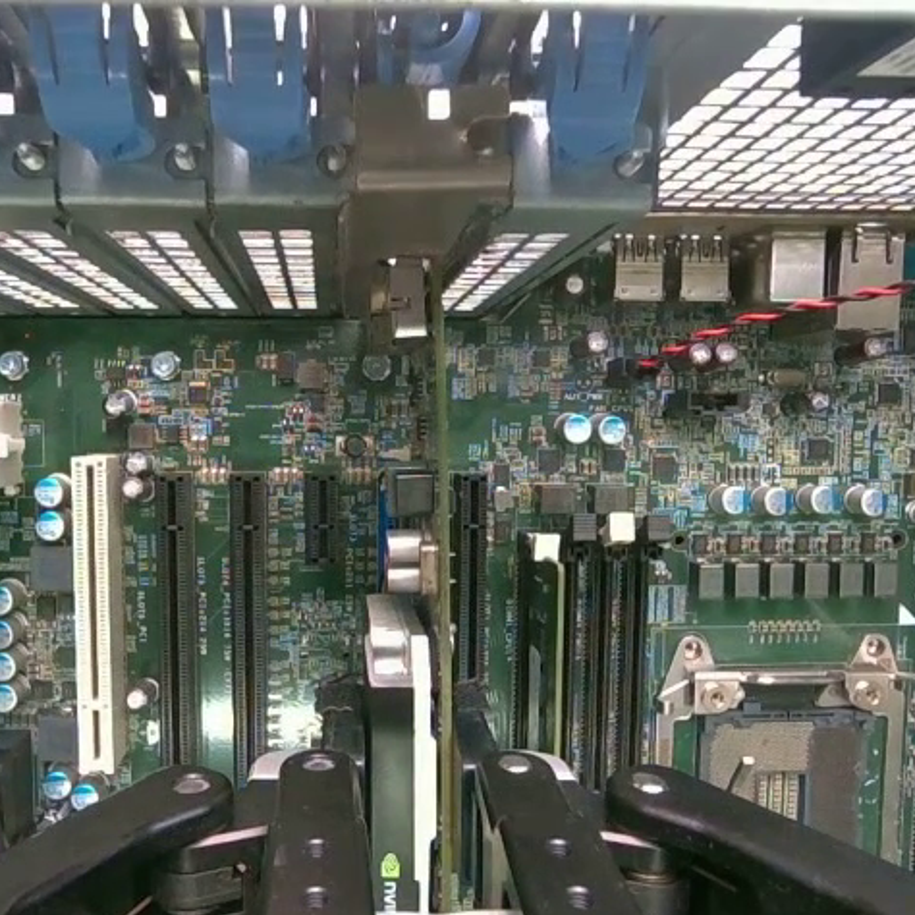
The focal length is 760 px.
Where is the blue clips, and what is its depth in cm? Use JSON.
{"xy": [257, 78], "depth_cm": 8.9}
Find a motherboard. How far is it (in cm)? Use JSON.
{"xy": [232, 415], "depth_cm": 21.2}
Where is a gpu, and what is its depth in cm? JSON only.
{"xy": [398, 720], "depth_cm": 13.5}
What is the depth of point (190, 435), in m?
0.211
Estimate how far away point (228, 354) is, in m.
0.211
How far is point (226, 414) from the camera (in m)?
0.212
